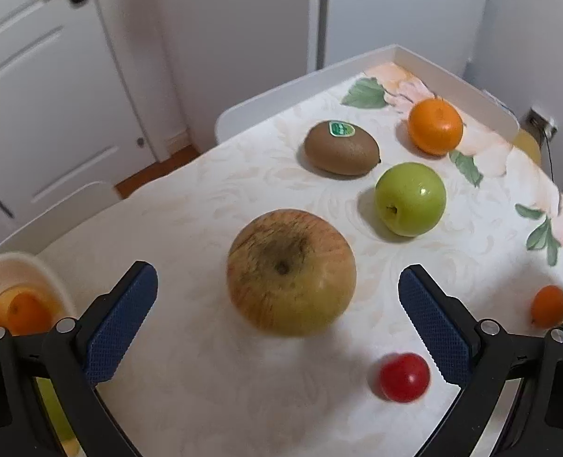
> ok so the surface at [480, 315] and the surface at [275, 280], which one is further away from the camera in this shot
the surface at [480, 315]
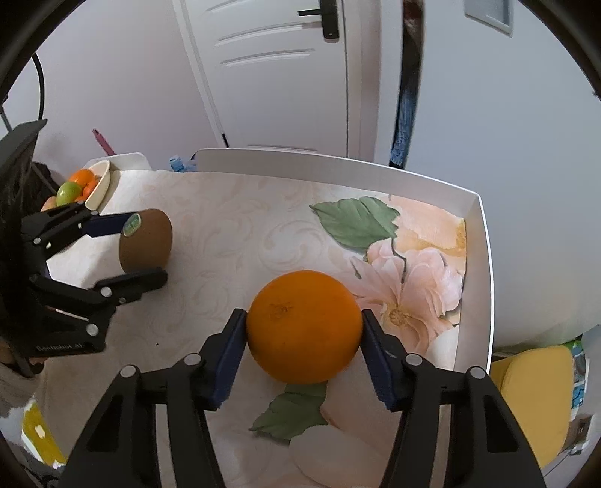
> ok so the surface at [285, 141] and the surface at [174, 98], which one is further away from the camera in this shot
the surface at [285, 141]
